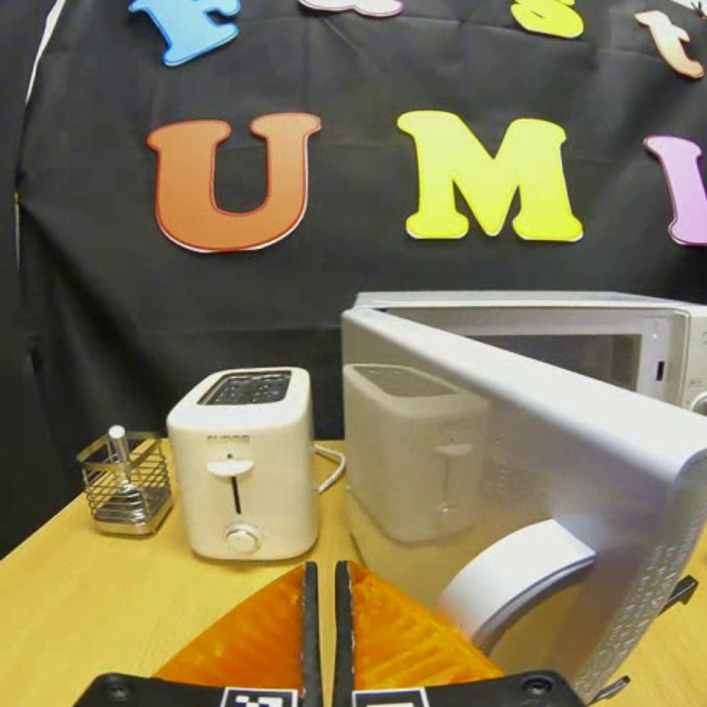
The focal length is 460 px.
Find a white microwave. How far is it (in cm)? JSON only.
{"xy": [641, 341], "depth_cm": 37.6}
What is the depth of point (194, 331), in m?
0.72
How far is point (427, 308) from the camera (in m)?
0.35
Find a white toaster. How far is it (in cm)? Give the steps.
Position in the image: (239, 424)
Endpoints: (175, 469), (311, 461)
Apparent span = sqrt((311 - 175)^2 + (469 - 461)^2) = 136 px
Real span ≈ 11.2 cm
Depth = focal length * real span / apparent span = 460 * 11.2 / 136 = 37.9 cm
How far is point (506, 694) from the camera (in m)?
0.06
